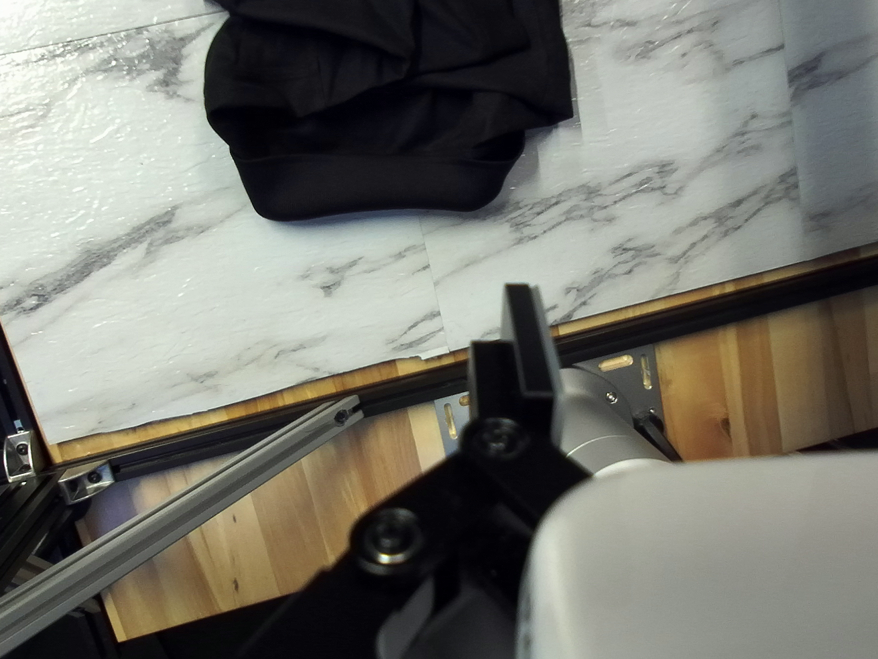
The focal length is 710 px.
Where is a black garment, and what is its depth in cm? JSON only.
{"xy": [387, 56], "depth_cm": 47.9}
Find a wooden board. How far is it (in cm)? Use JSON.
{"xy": [781, 381], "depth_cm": 61.1}
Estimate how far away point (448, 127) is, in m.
0.504
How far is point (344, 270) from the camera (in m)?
0.530
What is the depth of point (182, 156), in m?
0.496
